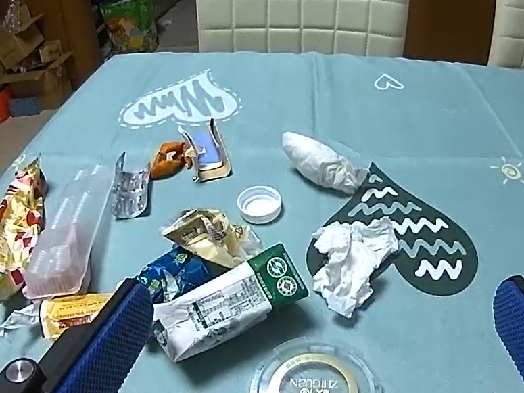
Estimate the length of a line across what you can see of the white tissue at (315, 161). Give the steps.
True size ≈ 8.5 cm
Edges: (282, 143), (359, 185)
Size in the image = √((359 − 282)² + (185 − 143)²) = 88 px
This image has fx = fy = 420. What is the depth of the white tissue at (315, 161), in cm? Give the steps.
Distance from the camera = focal length × true size ÷ size in the image = 420 × 8.5 ÷ 88 = 40.6 cm
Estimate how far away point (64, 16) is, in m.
1.896
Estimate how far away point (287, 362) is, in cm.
26.7
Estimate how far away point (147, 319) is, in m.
0.103
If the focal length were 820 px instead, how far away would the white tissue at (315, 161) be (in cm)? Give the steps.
Distance from the camera = focal length × true size ÷ size in the image = 820 × 8.5 ÷ 88 = 79.2 cm
